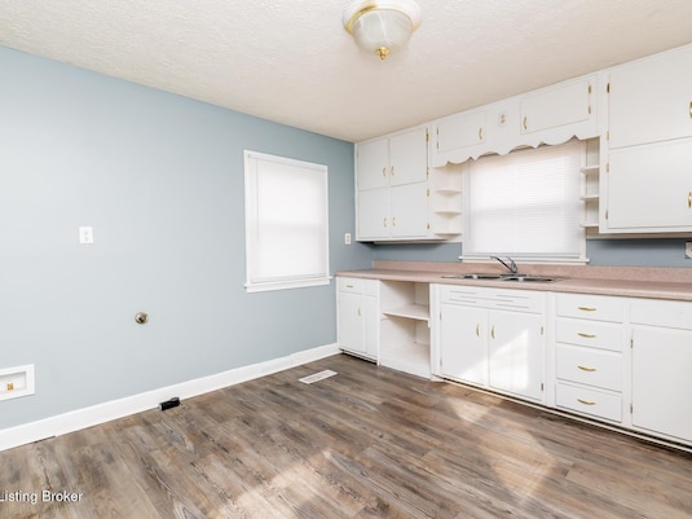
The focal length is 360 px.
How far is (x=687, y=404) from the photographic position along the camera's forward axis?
76.0 inches

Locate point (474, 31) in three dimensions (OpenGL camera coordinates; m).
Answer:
(0.73, 1.30, -2.01)

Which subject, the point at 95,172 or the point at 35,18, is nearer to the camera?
the point at 35,18

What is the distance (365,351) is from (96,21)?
325 centimetres

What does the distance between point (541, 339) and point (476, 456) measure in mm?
977

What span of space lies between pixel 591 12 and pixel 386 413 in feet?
8.89

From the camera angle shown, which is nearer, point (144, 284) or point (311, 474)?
point (311, 474)

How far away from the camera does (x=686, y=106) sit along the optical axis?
6.93 ft

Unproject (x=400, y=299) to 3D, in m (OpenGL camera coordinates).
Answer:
(0.59, -0.43, -3.83)

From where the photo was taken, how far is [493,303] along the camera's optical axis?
2755 millimetres

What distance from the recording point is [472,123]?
3.14m

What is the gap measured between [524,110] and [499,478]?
8.51 feet

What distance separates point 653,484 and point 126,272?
3.44m

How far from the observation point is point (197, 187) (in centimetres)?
305

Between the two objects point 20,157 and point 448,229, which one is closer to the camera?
point 20,157

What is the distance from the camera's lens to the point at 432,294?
3.18 metres

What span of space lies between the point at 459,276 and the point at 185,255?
7.79 ft

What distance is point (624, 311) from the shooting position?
2.14 m

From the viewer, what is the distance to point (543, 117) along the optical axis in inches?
106

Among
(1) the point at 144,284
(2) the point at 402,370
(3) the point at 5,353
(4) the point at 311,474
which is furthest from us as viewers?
(2) the point at 402,370

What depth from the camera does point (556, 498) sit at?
164 cm

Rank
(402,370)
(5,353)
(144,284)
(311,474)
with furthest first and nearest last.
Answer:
(402,370), (144,284), (5,353), (311,474)

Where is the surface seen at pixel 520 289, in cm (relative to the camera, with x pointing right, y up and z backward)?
(129, -22, -258)
